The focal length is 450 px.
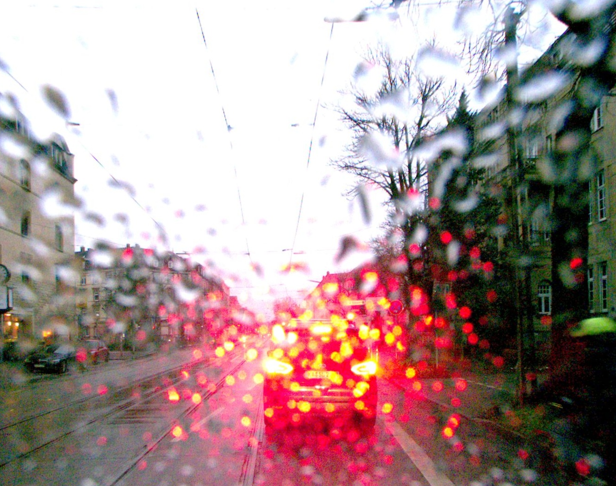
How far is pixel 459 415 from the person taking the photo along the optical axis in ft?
27.1

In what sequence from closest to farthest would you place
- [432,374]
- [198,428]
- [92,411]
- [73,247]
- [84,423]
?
[198,428], [84,423], [92,411], [432,374], [73,247]

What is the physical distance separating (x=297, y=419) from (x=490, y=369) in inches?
484

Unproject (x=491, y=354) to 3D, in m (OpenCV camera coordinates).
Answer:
(7.29, 4.37, 17.66)

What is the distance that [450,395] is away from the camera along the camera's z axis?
1077cm

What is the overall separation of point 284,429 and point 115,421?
3.43 m

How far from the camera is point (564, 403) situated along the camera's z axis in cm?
342

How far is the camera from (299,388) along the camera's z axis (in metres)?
6.50

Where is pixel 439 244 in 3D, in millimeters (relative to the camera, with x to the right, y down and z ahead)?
(6457, 174, 22802)

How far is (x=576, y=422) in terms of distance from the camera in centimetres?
303

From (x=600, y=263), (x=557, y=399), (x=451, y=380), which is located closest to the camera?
(x=557, y=399)

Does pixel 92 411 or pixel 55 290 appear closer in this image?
pixel 92 411

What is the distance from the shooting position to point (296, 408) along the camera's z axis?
21.1 ft

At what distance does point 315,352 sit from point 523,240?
14.7ft

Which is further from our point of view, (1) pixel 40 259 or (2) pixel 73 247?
(2) pixel 73 247

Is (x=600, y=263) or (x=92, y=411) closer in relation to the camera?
(x=92, y=411)

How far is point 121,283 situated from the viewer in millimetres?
53843

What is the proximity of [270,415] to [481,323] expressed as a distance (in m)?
13.5

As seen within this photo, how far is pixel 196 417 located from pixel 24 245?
30115mm

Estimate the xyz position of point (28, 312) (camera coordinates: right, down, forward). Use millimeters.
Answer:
(-19840, 4857, 31092)

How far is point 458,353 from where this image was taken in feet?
68.5

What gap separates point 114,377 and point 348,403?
14436mm

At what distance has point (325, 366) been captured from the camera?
21.6 ft
